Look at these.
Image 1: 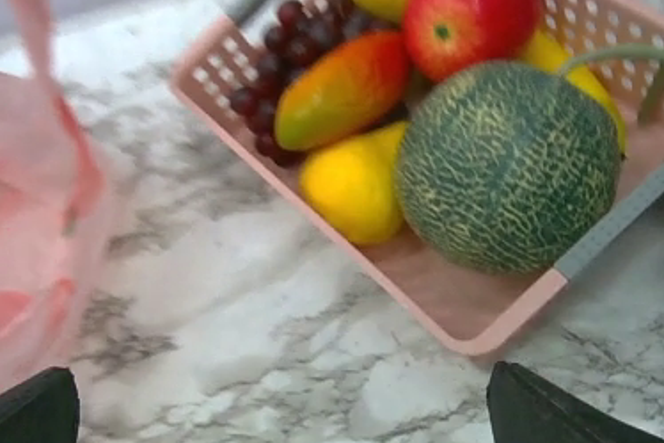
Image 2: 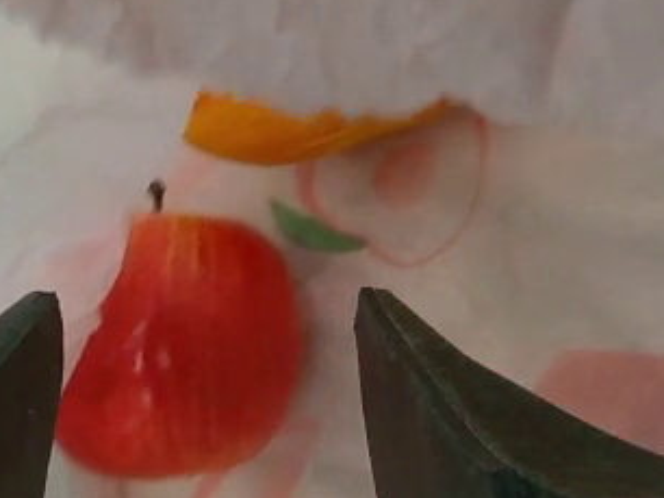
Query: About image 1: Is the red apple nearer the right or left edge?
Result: right
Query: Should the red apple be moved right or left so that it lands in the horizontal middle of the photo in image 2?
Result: right
